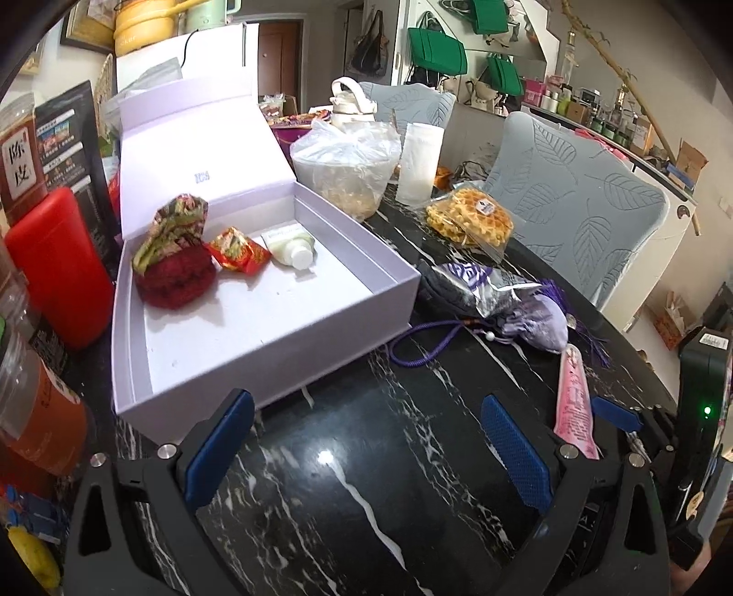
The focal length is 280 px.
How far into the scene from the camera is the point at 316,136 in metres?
0.320

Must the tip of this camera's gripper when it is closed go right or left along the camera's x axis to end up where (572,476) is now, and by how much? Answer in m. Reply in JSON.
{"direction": "right", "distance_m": 0.057}

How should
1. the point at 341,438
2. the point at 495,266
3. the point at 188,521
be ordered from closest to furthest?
the point at 188,521
the point at 341,438
the point at 495,266

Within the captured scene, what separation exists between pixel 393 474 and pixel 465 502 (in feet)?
0.171

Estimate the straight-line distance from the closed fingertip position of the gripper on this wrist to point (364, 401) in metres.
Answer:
0.067

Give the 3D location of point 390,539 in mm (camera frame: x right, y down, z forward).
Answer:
(15, 135, 125)

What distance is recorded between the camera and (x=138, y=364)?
0.163m

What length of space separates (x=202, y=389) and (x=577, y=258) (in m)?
0.648

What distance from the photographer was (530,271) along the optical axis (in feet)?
1.062

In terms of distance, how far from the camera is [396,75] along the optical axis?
1.430 meters

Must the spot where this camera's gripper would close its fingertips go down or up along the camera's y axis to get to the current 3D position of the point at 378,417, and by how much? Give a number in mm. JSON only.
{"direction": "down", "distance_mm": 39}

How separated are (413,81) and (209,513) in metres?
2.227

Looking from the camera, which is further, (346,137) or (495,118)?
(495,118)

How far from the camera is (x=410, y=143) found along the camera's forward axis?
0.351 meters

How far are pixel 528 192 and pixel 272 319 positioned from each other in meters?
0.615

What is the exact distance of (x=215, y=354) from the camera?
0.665ft

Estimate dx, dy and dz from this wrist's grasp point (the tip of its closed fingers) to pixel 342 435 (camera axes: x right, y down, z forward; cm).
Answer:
(-1.5, 4.8, 4.2)

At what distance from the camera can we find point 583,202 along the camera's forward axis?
43.6cm

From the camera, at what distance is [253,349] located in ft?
0.474

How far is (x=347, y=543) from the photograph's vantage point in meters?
0.122

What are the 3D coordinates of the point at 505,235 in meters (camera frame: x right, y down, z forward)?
(0.175, -0.093, 0.312)

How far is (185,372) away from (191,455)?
155 millimetres

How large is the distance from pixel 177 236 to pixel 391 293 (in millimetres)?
202

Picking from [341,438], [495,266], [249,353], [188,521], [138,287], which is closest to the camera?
[188,521]

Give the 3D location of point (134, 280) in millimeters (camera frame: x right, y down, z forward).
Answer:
(-234, -30, 214)

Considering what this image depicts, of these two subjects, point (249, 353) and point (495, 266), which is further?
point (495, 266)

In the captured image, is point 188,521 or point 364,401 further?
point 364,401
